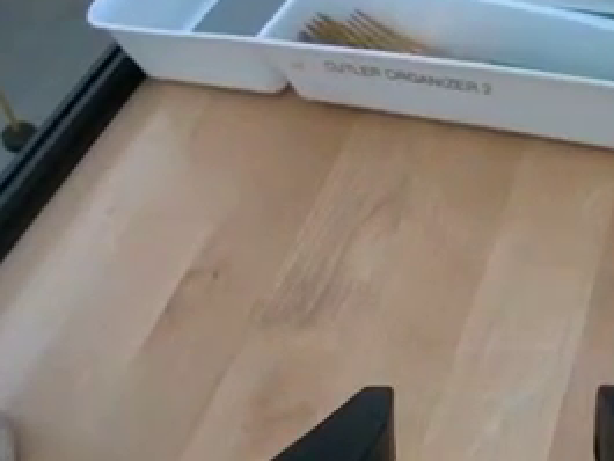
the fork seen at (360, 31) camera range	412 millimetres
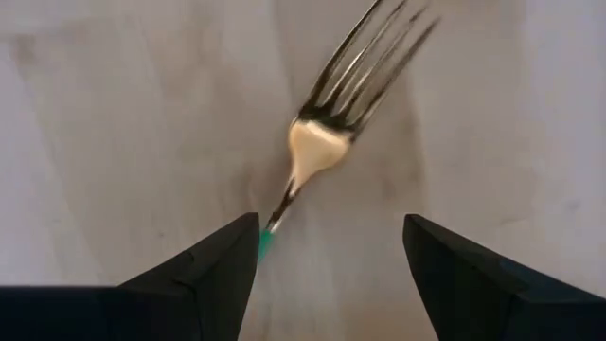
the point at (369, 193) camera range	131 millimetres
